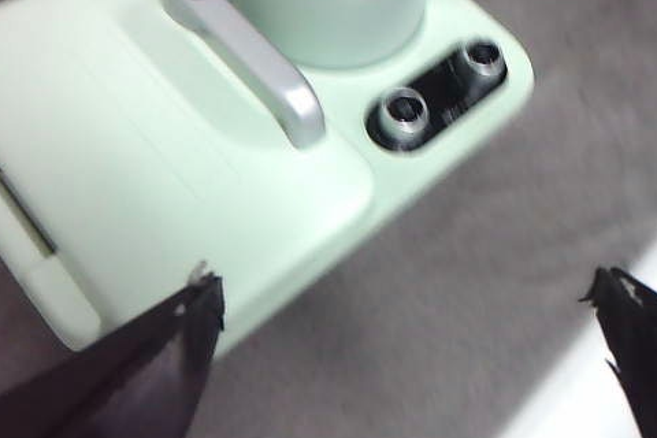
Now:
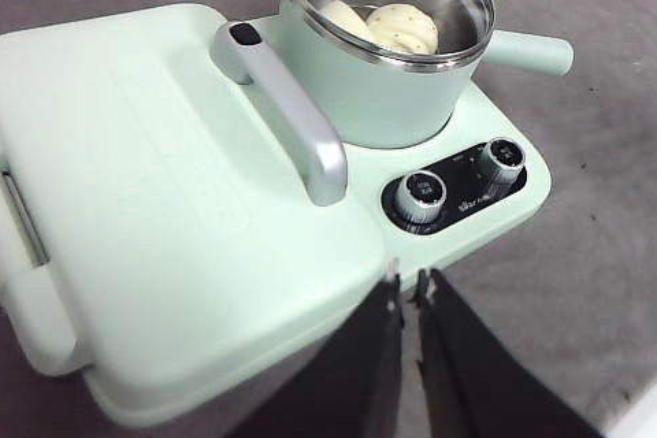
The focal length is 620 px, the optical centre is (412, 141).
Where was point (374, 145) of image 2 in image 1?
[348, 66]
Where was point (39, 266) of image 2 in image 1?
[49, 255]
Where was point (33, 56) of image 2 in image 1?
out of view
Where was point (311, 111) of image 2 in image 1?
[274, 58]
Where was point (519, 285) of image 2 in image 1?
[513, 176]
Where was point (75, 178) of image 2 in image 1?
[58, 166]
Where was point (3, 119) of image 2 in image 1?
out of view
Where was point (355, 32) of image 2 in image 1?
out of view
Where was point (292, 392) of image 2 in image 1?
on the gripper
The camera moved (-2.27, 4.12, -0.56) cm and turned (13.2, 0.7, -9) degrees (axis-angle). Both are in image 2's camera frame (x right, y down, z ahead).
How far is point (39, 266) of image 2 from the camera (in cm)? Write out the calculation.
In image 1: (49, 255)
Lens distortion: small
Without the rotation = (49, 255) rotated by (-13.2, -0.7, 9) degrees = (-10, 348)
Disparity in y = 348 - 266 = 82 px
Pixels from centre = 348 - 141 = 207 px
Depth = (focal length * move down - pixels from centre * move ahead) / disparity = (620 * 4.12 - 207 * (-0.56)) / 82 = (2554.4 - (-115.92)) / 82 = 2670.32 / 82 = 32.6 cm
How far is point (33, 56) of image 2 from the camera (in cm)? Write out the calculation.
In image 1: out of view, so can't triangulate
Estimated depth: about 38.7 cm
